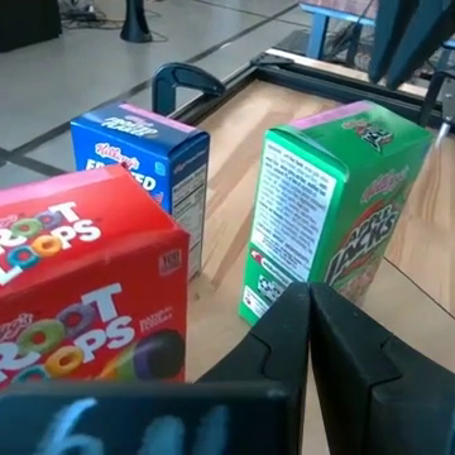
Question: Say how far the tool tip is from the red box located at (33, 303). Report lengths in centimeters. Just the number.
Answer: 6.7

